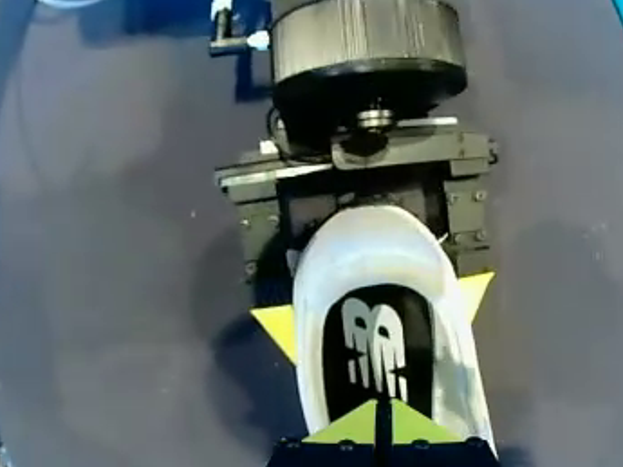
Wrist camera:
how far away is the surface at (127, 130) from the camera in this shot
(in cm) Leave out the unit. Answer: 23.9
What's the as-the-crow-flies distance from the surface at (127, 130) to the surface at (520, 27)? (in cm) Leave out the unit. Answer: 29.2
Find the depth of the surface at (224, 336). (in cm) Leave out the unit. Answer: 22.8
